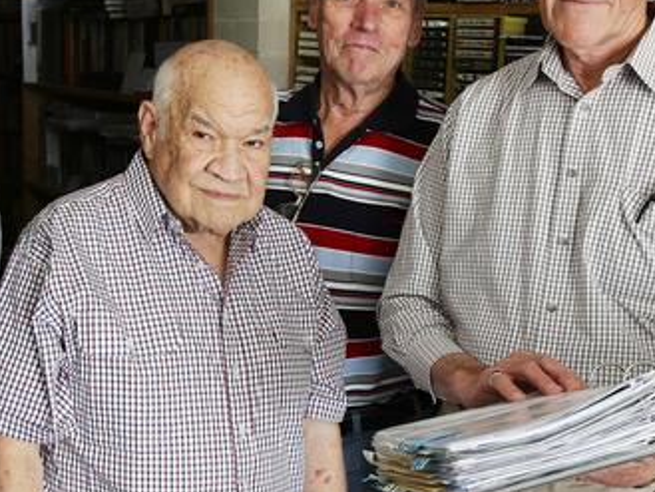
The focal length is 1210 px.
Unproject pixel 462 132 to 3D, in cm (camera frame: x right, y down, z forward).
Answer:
(21, -18, 192)

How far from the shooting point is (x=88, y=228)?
1632 millimetres

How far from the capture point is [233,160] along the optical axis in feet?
5.44

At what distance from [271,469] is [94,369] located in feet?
1.00

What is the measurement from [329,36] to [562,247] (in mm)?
693

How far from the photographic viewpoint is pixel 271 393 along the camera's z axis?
172 centimetres

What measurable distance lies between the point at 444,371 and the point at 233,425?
1.06 ft

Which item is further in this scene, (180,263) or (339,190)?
(339,190)

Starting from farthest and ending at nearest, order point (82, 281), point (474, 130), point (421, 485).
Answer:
point (474, 130) → point (82, 281) → point (421, 485)

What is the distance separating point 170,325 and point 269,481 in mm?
273

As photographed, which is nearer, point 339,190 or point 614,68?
point 614,68

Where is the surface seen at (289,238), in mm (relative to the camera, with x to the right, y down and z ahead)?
(-59, -12, 1863)

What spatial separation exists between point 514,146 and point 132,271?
24.2 inches

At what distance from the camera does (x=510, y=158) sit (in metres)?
1.84

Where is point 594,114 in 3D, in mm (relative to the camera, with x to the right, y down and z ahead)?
(380, -187, 1757)

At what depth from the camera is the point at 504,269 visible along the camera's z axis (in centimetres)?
181

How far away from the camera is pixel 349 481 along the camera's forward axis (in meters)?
2.19

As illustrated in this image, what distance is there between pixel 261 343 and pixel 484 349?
0.34 meters

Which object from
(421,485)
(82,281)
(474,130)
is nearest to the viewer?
(421,485)

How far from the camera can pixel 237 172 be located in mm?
1660

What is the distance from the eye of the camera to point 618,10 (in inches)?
67.9

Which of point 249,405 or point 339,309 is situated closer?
point 249,405

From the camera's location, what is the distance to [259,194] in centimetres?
170
